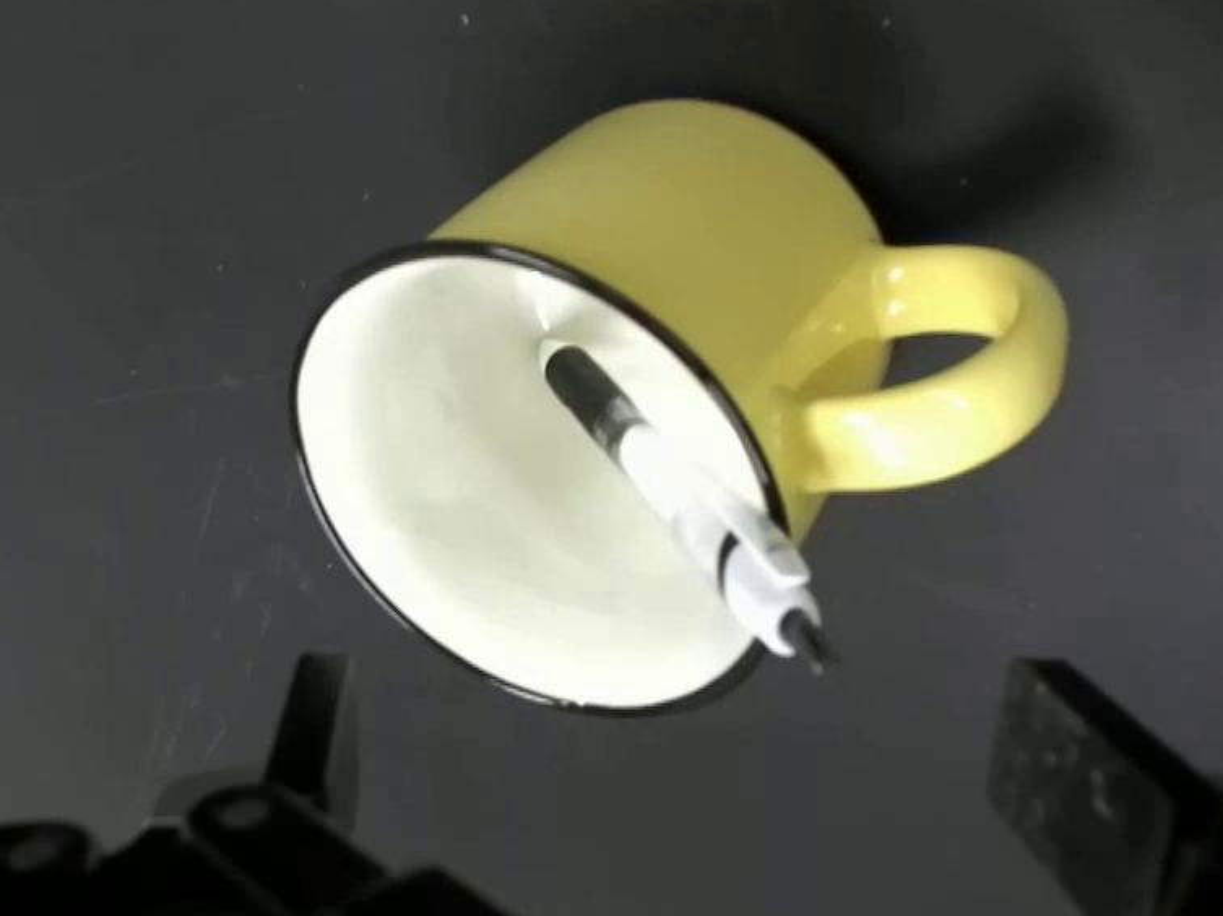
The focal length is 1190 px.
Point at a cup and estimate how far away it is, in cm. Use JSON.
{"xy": [673, 249], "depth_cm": 18.2}
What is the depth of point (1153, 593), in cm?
25.1
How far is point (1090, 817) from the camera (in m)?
0.136
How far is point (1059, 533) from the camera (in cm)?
25.4
